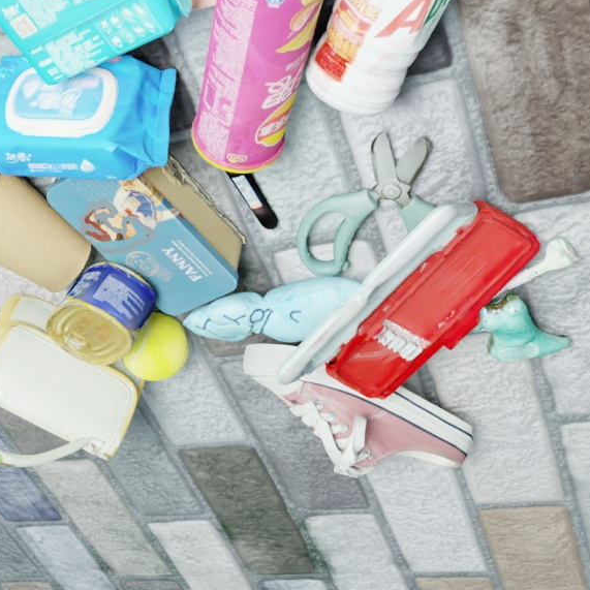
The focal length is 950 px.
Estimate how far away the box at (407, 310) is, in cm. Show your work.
Edge pixels: (277, 379), (538, 240)
Real span ≈ 23.7 cm
Span in pixels = √((538 - 277)² + (379 - 240)²) = 296 px
Depth = focal length × real span / span in pixels = 950 × 23.7 / 296 = 76.1 cm
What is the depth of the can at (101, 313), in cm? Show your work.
Edge pixels: (133, 271), (73, 355)
Real span ≈ 9.3 cm
Span in pixels = √((133 - 73)² + (355 - 271)²) = 103 px
Depth = focal length × real span / span in pixels = 950 × 9.3 / 103 = 85.8 cm
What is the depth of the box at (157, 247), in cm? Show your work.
Edge pixels: (69, 178), (199, 307)
Real span ≈ 15.6 cm
Span in pixels = √((199 - 69)² + (307 - 178)²) = 183 px
Depth = focal length × real span / span in pixels = 950 × 15.6 / 183 = 81.0 cm
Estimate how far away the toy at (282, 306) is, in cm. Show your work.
Edge pixels: (183, 322), (359, 287)
Real span ≈ 15.8 cm
Span in pixels = √((359 - 183)² + (322 - 287)²) = 179 px
Depth = focal length × real span / span in pixels = 950 × 15.8 / 179 = 83.9 cm
